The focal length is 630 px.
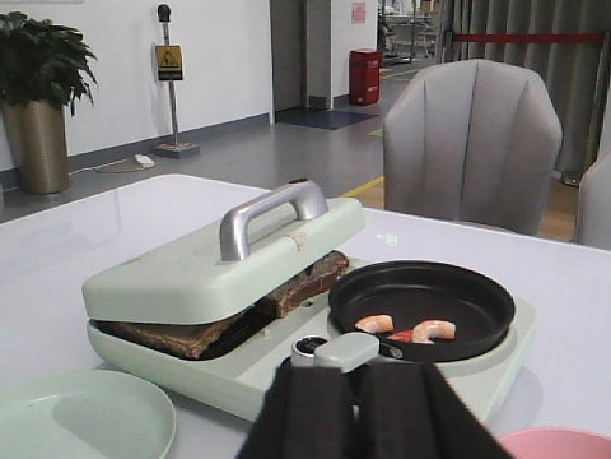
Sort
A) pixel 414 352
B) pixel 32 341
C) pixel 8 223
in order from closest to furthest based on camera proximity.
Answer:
pixel 414 352
pixel 32 341
pixel 8 223

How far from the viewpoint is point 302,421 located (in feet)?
0.30

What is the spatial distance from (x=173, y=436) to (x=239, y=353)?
8.1cm

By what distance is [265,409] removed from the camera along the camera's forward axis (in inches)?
3.80

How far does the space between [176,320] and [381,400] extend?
40.2 centimetres

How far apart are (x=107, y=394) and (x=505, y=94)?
4.947ft

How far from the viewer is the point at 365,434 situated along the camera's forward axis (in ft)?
0.30

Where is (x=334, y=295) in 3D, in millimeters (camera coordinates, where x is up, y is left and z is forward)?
(-59, -26, 562)

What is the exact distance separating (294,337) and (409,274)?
5.99 inches

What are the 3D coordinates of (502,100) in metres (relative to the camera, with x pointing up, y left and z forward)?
(0.365, -0.556, 1.756)

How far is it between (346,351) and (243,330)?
0.13 m

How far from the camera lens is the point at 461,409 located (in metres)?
0.09

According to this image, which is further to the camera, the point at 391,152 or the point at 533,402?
the point at 391,152

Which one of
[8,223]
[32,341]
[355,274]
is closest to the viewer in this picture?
[355,274]

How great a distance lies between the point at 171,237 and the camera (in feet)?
3.03

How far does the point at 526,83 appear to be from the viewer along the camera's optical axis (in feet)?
5.70

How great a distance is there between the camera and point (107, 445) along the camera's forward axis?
490 millimetres

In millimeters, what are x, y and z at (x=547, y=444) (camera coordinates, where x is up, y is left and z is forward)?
(-139, -157, 398)

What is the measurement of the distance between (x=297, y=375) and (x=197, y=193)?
105.1 centimetres

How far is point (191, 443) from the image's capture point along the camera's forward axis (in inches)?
19.37

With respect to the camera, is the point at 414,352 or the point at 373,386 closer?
the point at 373,386

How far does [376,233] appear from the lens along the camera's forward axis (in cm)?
93.3

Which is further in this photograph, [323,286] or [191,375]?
[323,286]
